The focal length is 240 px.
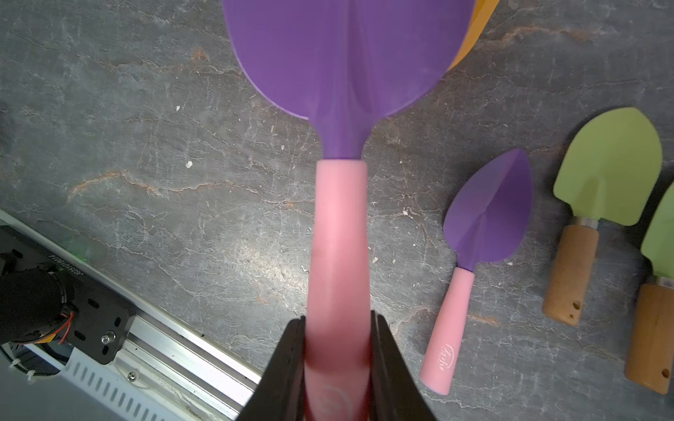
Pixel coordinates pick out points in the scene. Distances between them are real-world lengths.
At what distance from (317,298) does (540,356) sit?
283 mm

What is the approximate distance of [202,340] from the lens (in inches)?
10.53

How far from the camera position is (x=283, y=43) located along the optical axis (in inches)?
3.08

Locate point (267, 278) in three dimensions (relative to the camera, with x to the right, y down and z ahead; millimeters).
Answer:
(-70, 74, 256)

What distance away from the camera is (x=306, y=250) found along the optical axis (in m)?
0.251

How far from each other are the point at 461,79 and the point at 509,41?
5.4 cm

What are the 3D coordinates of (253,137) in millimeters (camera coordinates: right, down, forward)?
(-84, -68, 254)

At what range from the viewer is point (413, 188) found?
0.240 m

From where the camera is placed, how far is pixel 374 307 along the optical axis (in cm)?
24.6

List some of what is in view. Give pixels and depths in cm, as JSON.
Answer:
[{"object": "shovel", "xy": [343, 55], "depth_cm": 7.6}, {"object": "tabletop", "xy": [146, 182], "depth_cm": 26.8}]

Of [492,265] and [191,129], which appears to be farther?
[191,129]

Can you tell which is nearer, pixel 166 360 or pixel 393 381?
pixel 393 381

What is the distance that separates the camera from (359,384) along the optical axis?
0.240ft

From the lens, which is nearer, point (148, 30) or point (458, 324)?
point (458, 324)

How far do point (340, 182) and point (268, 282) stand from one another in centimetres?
21.1

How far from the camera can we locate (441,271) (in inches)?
9.43

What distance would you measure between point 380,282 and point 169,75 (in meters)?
0.312

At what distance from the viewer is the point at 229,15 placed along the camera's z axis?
3.07 inches
